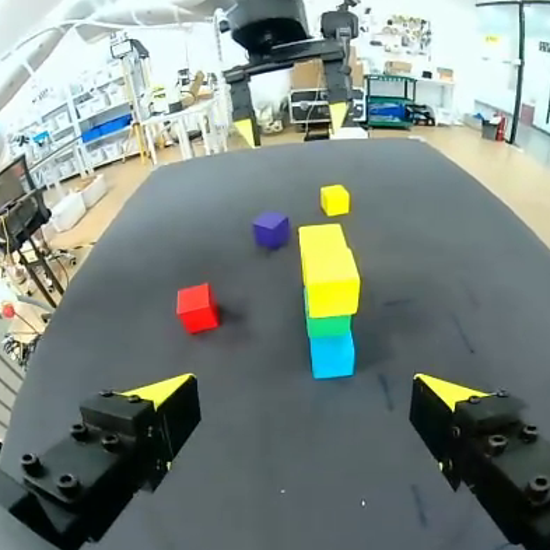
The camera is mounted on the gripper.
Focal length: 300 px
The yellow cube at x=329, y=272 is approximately 1.2 inches in width.
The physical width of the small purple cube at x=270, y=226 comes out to 1.6 inches.
